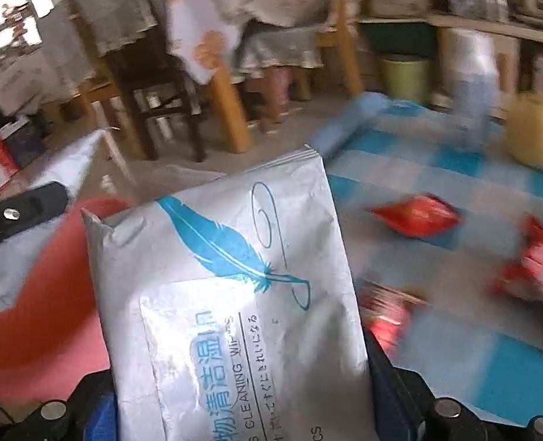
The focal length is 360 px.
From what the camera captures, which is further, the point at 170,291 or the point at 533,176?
the point at 533,176

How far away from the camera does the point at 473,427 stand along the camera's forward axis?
6.2cm

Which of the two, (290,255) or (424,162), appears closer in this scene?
(290,255)

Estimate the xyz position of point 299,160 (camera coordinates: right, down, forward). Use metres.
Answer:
(0.010, -0.021, 0.123)

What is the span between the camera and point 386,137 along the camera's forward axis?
418mm

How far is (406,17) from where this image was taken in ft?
3.936

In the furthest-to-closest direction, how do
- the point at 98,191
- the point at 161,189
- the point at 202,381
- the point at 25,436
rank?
the point at 98,191 > the point at 161,189 > the point at 202,381 > the point at 25,436

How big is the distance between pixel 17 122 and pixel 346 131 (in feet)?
9.889

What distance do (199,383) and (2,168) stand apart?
3.038 m

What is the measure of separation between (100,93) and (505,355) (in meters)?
1.872

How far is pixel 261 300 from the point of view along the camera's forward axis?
10.2cm

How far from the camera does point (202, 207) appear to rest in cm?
10.5

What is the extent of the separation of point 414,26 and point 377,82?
0.360 metres

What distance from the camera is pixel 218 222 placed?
0.343 ft

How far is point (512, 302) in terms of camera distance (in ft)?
0.684

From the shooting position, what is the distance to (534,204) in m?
0.274

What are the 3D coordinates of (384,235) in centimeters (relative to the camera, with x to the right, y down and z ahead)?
(9.4, 1.1, 29.0)

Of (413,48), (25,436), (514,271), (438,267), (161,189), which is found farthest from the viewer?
(413,48)

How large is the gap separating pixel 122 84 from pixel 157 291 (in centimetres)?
160.8

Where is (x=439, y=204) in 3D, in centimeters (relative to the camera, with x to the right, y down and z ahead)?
(13.9, -1.5, 27.4)

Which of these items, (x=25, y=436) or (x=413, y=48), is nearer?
(x=25, y=436)

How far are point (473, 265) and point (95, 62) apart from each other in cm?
156.5

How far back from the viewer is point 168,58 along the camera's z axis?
122.7 cm
